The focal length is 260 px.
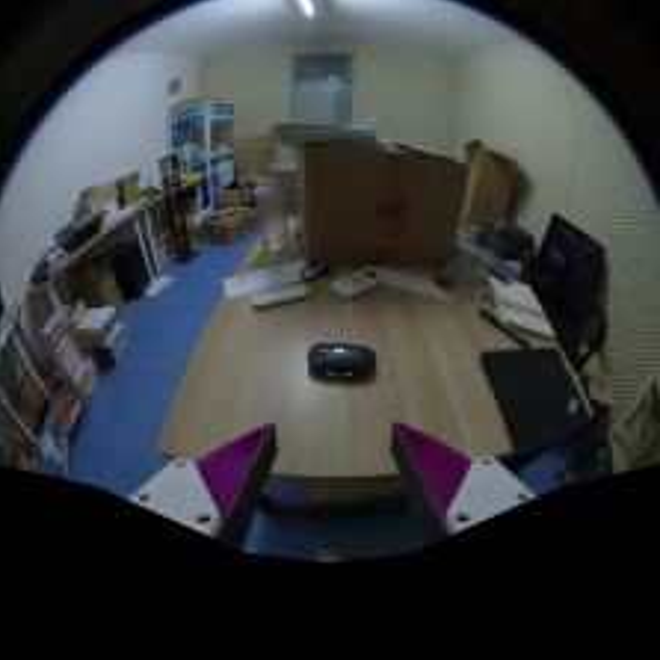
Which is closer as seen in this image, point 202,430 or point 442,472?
point 442,472

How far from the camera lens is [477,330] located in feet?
1.538

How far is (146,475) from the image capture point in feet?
2.560

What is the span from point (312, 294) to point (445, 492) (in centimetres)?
49.0

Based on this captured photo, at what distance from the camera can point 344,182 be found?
0.495 m

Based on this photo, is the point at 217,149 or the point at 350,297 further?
the point at 217,149

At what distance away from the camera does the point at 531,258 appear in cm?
106.7

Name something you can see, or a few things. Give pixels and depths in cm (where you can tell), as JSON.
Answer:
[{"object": "laptop", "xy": [560, 294]}, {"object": "wide wooden desk", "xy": [279, 398], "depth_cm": 34.7}, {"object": "large cardboard box", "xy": [377, 205], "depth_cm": 53.7}, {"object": "blue floor", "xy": [161, 353], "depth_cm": 135.2}, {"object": "mouse", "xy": [344, 362], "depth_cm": 36.4}]

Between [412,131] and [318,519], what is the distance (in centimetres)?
407.4

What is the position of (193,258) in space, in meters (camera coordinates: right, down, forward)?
(-1.398, -0.728, 2.329)

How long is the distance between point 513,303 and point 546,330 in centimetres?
11.3

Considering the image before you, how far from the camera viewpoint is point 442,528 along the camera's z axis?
2.38 inches

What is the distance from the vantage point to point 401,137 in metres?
2.717

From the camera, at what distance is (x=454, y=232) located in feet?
1.965

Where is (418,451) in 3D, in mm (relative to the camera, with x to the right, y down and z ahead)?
(47, 64, 121)

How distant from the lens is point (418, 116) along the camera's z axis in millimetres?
2456

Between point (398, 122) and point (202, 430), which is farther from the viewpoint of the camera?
point (398, 122)

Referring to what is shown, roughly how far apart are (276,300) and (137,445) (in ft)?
3.590
